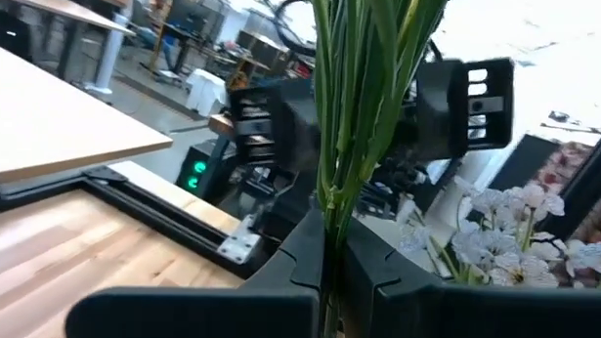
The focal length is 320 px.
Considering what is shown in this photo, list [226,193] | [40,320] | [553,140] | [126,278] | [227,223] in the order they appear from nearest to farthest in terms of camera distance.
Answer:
[40,320]
[126,278]
[227,223]
[226,193]
[553,140]

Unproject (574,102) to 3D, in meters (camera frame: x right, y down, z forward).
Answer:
(2.958, -0.723, 3.393)

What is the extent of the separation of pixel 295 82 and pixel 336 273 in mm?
140

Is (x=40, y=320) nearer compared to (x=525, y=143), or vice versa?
(x=40, y=320)

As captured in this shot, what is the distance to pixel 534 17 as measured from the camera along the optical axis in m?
3.442

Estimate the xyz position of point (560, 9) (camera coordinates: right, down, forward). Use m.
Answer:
(2.746, -1.687, 3.327)

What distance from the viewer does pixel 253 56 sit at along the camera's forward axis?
479.9cm

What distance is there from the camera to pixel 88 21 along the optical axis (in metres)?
2.838

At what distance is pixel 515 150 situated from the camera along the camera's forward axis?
327.4cm

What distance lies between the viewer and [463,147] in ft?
0.620

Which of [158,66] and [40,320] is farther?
[158,66]

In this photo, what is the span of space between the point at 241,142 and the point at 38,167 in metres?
0.575

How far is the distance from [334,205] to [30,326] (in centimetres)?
40.8

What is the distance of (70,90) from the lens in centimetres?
101.5

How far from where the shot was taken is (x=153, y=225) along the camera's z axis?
0.567m

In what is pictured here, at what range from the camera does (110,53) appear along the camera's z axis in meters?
3.452

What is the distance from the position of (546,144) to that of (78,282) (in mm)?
3699

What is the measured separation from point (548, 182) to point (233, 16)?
4.413 meters

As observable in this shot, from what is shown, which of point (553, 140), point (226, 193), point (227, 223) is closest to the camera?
point (227, 223)

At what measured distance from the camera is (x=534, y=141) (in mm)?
3145

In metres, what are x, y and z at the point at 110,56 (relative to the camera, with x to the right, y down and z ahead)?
(-2.093, -1.246, 3.471)

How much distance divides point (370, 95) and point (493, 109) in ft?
0.505

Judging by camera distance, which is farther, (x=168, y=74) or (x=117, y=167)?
(x=168, y=74)
